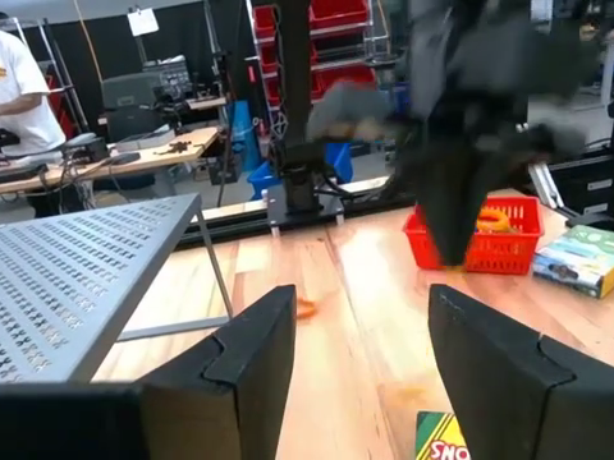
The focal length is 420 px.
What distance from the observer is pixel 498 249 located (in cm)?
45.4

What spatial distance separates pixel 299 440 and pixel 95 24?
428.3 centimetres

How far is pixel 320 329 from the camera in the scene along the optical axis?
43.8 centimetres

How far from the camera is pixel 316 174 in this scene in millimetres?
698

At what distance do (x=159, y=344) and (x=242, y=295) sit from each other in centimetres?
11.3

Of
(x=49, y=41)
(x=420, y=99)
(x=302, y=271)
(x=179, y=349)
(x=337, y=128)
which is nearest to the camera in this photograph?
(x=337, y=128)

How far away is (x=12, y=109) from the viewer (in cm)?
196.7

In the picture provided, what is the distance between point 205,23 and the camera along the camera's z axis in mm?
3631

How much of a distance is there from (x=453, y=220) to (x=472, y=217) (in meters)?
0.014

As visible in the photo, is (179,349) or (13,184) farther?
(13,184)

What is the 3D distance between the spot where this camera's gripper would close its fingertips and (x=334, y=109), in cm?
13.6

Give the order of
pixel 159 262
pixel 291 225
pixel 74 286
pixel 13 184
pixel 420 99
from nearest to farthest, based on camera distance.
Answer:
pixel 420 99, pixel 74 286, pixel 159 262, pixel 291 225, pixel 13 184

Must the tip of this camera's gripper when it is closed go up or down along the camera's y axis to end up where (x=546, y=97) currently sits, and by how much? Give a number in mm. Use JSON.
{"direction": "up", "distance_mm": 87}

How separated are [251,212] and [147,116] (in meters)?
1.955

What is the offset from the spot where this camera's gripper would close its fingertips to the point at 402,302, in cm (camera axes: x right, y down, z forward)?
(9.1, 6.0, 34.6)

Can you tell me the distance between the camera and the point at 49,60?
380.8cm

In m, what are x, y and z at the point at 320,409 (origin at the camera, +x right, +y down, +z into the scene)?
(0.011, 0.149, 0.341)

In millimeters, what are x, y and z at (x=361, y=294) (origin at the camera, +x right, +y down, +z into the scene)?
(64, 76, 486)

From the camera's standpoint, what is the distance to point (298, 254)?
0.605m

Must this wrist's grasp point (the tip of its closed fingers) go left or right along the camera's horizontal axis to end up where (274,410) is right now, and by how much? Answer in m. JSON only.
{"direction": "left", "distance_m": 0.022}

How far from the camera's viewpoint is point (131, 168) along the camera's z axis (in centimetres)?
177.0

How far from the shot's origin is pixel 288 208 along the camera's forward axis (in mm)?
702

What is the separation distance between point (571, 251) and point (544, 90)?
30.9 centimetres

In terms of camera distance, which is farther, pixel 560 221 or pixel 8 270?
pixel 560 221

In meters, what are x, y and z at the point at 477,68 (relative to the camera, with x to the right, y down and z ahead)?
(0.096, -0.090, 0.227)

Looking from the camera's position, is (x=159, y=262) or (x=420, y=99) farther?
(x=159, y=262)

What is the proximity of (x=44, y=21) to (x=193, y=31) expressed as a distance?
132.2 centimetres
